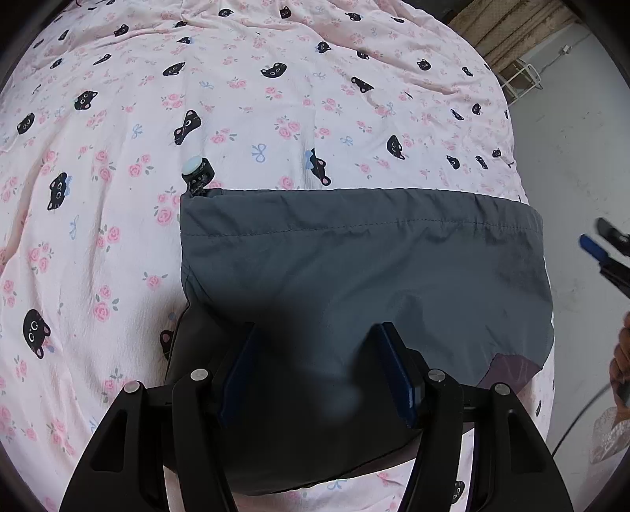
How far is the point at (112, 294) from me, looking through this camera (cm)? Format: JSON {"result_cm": 11}
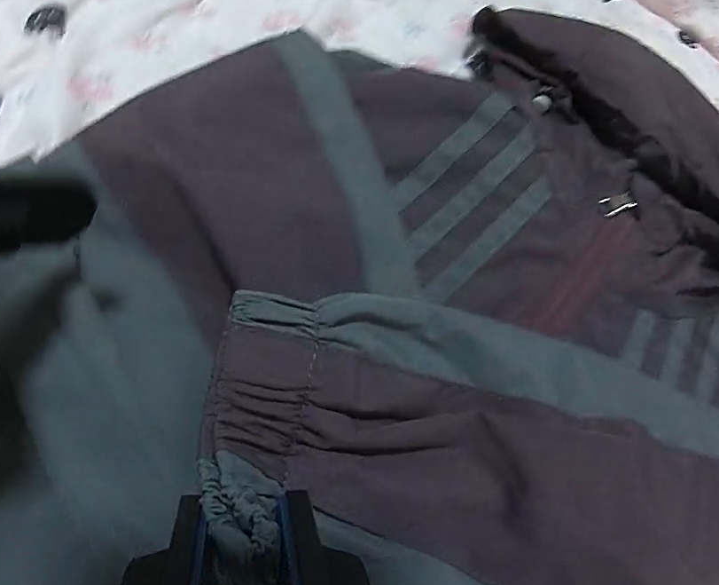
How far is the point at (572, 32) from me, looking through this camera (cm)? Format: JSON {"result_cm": 30}
